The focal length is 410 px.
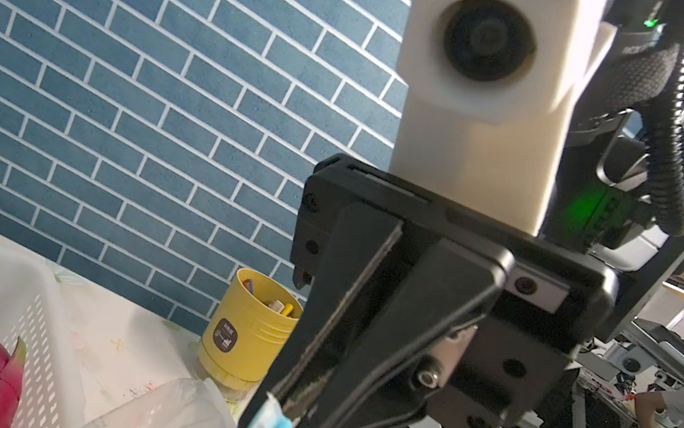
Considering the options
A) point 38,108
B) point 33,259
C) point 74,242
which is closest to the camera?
point 33,259

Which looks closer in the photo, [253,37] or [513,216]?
[513,216]

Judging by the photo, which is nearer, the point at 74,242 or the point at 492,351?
the point at 492,351

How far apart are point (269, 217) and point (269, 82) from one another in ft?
0.66

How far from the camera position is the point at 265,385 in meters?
0.11

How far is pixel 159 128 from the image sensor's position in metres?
0.59

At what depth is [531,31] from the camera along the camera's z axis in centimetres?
9.5

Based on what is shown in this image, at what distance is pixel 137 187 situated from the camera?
23.82 inches

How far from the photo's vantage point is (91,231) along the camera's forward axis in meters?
0.60

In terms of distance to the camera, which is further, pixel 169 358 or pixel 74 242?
pixel 74 242

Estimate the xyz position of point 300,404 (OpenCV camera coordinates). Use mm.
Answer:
(-12, 50, 112)

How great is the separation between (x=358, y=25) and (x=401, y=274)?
21.77 inches

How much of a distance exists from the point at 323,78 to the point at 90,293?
18.52 inches

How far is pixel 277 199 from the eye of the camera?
669 millimetres

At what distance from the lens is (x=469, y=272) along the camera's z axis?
0.13m

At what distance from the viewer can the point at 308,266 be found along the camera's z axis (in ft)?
0.57

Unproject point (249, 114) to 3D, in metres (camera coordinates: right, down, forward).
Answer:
(-0.146, -0.142, 0.621)

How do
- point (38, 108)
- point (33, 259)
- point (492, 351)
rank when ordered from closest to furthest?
1. point (492, 351)
2. point (33, 259)
3. point (38, 108)

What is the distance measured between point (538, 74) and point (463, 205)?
61 millimetres

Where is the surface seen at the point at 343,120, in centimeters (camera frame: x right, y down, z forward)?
(-0.4, -13.3, 66.0)

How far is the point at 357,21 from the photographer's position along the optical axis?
62.4cm

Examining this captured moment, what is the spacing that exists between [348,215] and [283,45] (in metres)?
0.53
